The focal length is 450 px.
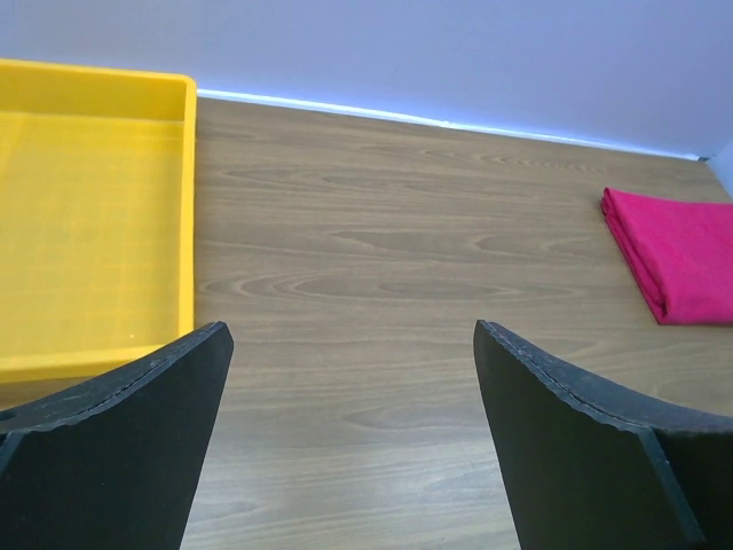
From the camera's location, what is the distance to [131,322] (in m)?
0.423

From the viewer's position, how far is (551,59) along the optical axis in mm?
659

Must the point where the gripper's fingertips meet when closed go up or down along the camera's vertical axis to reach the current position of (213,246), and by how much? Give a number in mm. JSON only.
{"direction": "up", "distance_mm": 54}

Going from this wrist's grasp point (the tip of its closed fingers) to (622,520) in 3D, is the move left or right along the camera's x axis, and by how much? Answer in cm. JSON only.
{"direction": "right", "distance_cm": 4.4}

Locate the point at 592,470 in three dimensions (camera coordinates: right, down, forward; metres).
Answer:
(0.036, 0.031, 0.072)

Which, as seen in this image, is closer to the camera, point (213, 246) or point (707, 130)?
point (213, 246)

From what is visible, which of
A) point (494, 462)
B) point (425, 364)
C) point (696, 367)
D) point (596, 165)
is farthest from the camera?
point (596, 165)

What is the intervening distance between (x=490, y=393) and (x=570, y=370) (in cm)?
3.8

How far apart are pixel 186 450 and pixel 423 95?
67.6 cm

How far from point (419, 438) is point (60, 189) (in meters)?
0.463

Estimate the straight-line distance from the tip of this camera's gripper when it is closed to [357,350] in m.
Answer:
0.319

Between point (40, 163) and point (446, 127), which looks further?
point (446, 127)

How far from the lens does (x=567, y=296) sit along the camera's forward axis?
1.883ft

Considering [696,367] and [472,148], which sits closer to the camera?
[696,367]

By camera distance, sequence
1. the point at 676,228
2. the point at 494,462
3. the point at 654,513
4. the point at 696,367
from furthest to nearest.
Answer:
the point at 676,228, the point at 696,367, the point at 494,462, the point at 654,513

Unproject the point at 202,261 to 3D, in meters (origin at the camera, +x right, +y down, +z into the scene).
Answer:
(-0.179, -0.021, 0.476)

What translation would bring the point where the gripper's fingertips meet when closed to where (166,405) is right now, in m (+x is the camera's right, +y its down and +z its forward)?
(-0.041, 0.012, -0.047)

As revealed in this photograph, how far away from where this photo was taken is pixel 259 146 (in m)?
0.591

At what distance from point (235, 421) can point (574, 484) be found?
36.5 centimetres

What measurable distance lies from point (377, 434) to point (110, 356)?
239mm

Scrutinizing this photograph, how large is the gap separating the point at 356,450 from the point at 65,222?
37.8cm

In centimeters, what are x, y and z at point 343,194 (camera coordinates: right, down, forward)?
(-3.4, -11.3, 57.9)

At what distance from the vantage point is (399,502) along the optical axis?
0.392 meters

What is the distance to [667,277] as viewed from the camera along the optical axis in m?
0.585

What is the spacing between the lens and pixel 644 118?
0.777 metres

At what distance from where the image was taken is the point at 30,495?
62mm

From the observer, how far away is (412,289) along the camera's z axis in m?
0.522
